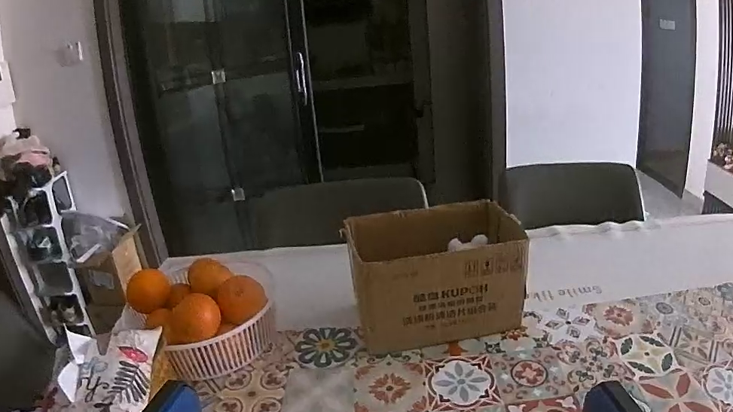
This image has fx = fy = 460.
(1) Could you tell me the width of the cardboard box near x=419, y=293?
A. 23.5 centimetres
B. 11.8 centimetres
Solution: A
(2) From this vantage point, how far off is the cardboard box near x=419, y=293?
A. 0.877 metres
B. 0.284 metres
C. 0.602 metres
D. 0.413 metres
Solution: C
